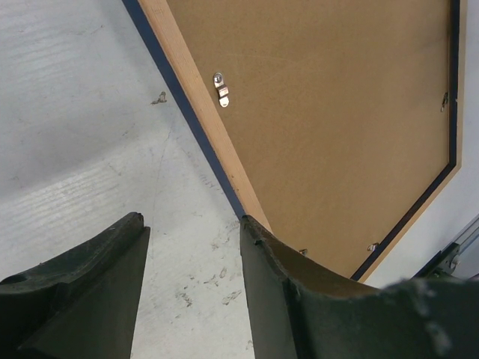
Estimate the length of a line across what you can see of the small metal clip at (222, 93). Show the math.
Physical size ≈ 2.2 cm
Edges: (217, 72), (226, 105)
Size in pixels = sqrt((226 - 217)^2 + (105 - 72)^2) = 34 px
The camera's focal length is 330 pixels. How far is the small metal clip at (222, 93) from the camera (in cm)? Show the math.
Distance from the camera = focal length * physical size / size in pixels = 330 * 2.2 / 34 = 21.4 cm
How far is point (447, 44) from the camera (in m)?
0.364
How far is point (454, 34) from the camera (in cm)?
35.7
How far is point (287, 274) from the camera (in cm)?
7.8
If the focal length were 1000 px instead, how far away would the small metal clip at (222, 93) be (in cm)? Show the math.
Distance from the camera = focal length * physical size / size in pixels = 1000 * 2.2 / 34 = 64.7 cm
